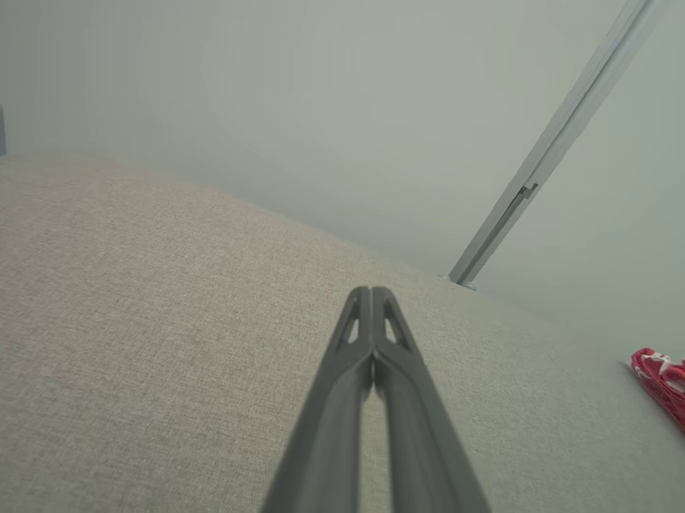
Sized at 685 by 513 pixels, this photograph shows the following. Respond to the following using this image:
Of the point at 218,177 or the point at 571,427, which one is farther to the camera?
the point at 218,177

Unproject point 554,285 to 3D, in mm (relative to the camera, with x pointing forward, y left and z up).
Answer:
(774, -502, -68)

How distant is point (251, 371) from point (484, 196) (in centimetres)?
61.2

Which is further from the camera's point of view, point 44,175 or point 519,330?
point 519,330

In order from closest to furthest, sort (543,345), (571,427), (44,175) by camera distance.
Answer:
(571,427) → (44,175) → (543,345)

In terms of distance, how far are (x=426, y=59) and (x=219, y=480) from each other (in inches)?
25.10

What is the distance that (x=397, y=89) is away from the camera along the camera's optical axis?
607 mm

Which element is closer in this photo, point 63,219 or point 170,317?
point 170,317

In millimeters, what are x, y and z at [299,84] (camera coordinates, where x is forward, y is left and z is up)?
(614, 73, 294)

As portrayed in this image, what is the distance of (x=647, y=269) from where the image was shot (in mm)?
731

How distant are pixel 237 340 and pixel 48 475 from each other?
4.27 inches

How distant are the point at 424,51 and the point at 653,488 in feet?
2.108

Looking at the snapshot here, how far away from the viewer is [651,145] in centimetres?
61.4

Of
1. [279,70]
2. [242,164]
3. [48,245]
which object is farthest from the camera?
[242,164]

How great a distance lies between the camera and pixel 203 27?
58.4cm

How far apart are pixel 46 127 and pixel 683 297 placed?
4.671ft

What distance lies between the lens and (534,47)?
1.836 feet

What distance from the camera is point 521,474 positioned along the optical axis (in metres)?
0.219

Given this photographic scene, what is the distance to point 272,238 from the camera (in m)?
0.374

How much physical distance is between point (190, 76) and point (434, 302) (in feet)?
1.830

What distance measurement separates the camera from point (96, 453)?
15.7cm

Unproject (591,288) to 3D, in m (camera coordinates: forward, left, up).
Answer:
(0.768, -0.593, -0.075)

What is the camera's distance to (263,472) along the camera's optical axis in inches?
6.78
